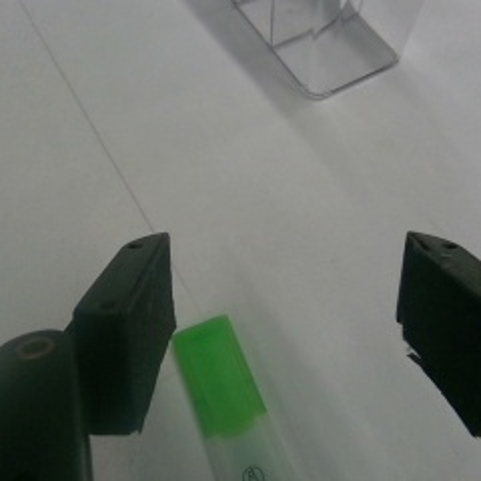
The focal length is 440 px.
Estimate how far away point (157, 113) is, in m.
0.226
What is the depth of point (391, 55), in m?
0.241
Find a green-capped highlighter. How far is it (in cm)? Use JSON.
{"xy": [247, 455], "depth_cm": 14.7}
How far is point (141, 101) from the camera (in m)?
0.229
